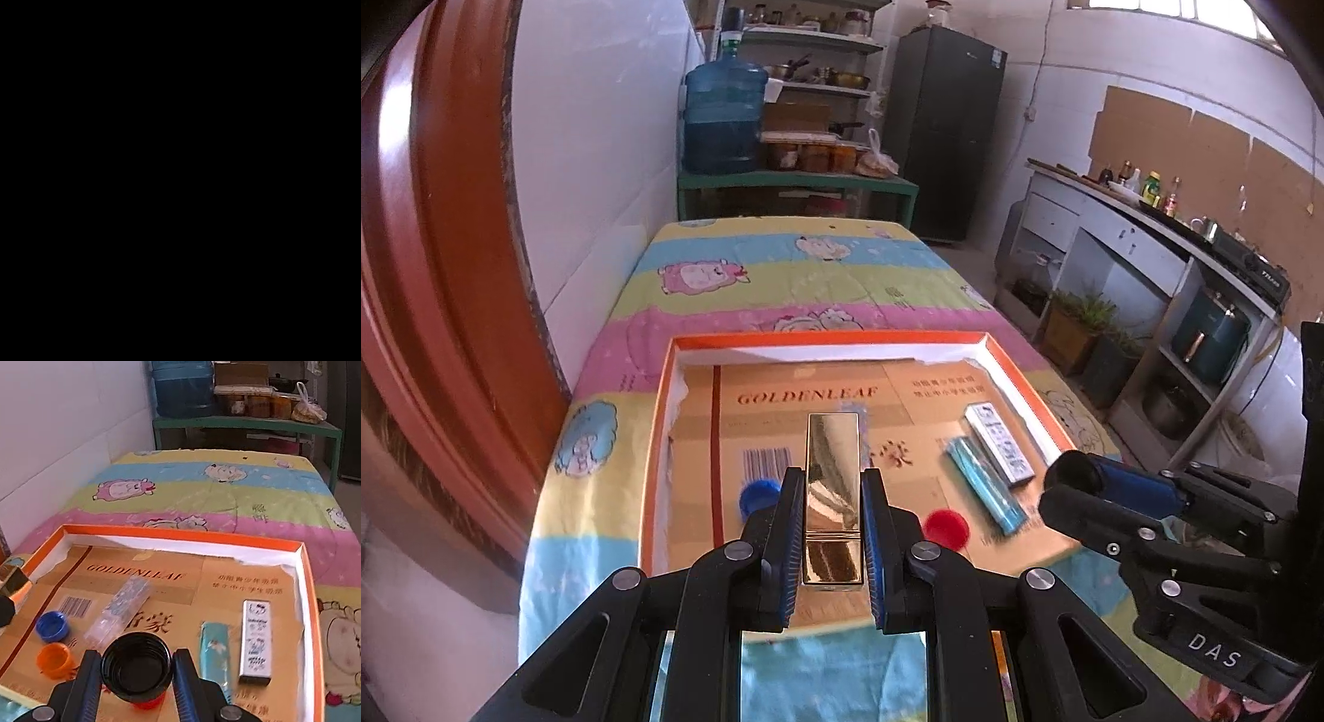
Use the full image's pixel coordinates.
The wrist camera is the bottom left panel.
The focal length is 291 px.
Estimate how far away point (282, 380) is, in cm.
159.2
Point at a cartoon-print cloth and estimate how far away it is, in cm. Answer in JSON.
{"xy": [236, 489], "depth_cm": 47.2}
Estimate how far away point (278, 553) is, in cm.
29.4
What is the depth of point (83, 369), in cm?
53.6
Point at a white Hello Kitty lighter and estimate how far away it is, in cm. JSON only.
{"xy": [256, 641], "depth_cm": 21.7}
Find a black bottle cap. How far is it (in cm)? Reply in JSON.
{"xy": [137, 669], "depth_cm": 11.8}
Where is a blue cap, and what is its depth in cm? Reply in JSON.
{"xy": [53, 625], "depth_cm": 27.2}
